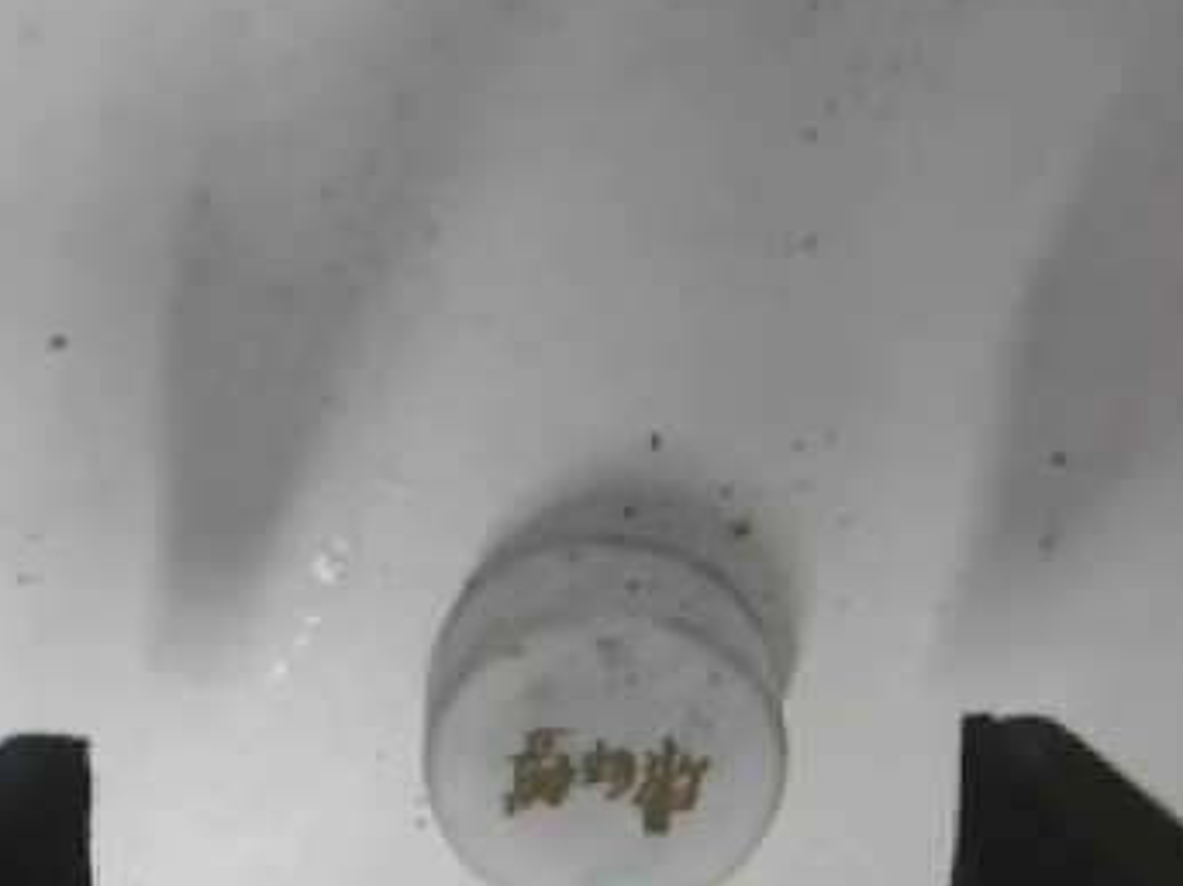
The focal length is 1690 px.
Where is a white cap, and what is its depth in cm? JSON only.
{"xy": [605, 736], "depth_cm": 12.9}
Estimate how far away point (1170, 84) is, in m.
0.121
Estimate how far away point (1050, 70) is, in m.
0.121
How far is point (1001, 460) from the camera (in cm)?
13.3
